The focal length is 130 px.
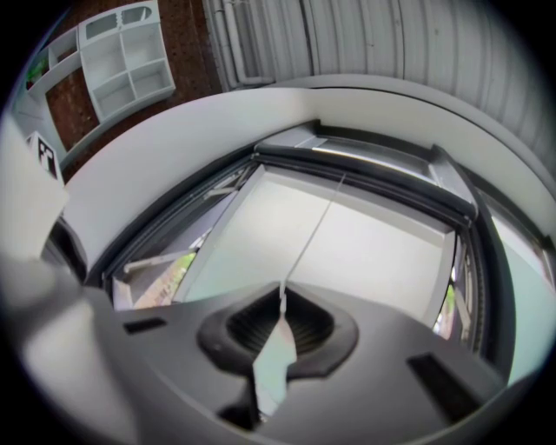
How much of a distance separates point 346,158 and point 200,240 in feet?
2.124

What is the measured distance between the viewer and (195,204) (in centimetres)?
43.3

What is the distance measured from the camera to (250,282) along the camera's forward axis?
16.20 inches

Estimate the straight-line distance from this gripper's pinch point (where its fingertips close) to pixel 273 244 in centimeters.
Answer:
34.6

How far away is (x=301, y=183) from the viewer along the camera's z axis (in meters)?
0.526

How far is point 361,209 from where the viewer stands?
39.9cm

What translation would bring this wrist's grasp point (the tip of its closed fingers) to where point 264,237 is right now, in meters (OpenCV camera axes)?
(-0.053, 0.018, 0.366)

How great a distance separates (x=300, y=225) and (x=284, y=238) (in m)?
0.071

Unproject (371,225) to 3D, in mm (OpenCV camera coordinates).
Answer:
(288, 23, 367)

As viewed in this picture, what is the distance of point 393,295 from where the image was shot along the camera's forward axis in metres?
0.262

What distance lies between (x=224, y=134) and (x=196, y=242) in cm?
47.8

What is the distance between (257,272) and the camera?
42.1 cm

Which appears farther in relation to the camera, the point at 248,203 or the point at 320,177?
the point at 248,203

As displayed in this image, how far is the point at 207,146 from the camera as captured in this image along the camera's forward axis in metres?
0.436

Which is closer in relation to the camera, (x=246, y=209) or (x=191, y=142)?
(x=191, y=142)

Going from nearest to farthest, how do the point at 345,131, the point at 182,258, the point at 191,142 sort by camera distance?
the point at 191,142 → the point at 182,258 → the point at 345,131

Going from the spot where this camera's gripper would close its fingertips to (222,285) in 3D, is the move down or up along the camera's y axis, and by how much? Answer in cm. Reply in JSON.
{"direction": "down", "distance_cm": 20.0}

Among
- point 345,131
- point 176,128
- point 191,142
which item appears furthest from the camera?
point 345,131

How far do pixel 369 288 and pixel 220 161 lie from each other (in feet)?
2.212

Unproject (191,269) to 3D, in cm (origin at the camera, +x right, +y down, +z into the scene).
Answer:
(-38.6, 22.3, 48.0)

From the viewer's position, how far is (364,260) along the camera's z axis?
33.3cm

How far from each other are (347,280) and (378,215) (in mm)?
230

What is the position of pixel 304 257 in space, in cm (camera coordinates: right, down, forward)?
(7.4, 12.3, 39.5)

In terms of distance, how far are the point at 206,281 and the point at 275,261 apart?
0.320 metres

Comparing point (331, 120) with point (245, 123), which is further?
point (331, 120)

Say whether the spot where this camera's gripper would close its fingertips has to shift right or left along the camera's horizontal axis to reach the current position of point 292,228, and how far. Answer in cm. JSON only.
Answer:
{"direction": "right", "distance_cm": 4.7}

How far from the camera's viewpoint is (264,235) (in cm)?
47.7
